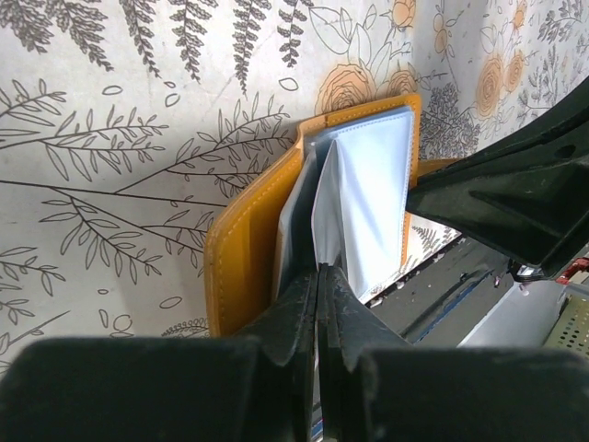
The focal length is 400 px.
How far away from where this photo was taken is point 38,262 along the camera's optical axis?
11.1cm

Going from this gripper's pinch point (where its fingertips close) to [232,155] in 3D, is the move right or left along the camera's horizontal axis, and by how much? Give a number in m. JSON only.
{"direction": "left", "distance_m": 0.031}

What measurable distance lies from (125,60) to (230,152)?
0.043 m

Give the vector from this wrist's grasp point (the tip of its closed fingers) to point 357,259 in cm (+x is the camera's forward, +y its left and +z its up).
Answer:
(4.5, -2.1, 0.1)

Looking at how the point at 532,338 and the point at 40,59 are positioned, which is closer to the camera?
the point at 40,59

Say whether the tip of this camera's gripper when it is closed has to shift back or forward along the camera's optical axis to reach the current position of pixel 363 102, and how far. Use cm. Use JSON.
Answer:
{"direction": "forward", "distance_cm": 3.1}

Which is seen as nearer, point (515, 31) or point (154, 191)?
point (154, 191)

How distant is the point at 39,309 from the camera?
4.50 inches

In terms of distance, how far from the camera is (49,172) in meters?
0.107

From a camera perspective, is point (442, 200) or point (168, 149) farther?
point (442, 200)

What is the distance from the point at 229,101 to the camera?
134 millimetres

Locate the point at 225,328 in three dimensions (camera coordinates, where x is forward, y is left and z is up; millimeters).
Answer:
(118, 20, -32)

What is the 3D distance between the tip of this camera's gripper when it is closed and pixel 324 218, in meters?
0.023

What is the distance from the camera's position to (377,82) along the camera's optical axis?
181mm

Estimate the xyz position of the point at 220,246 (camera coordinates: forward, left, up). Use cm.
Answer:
(11.0, 2.0, -0.7)

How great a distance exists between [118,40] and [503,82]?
0.263 m

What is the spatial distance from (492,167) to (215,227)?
141 mm

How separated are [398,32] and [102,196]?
146mm

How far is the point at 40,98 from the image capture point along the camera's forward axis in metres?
0.101

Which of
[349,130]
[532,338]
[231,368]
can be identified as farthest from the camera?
[532,338]

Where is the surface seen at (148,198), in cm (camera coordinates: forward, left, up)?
(12.6, 4.5, 0.7)

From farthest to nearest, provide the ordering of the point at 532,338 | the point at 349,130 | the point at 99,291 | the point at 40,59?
the point at 532,338 > the point at 349,130 > the point at 99,291 > the point at 40,59

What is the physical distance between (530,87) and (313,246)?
276 mm

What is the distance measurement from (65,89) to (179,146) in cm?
3.4

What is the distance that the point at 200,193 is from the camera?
137mm

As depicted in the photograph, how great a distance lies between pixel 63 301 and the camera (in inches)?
4.65

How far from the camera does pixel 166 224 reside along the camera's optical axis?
0.434 ft
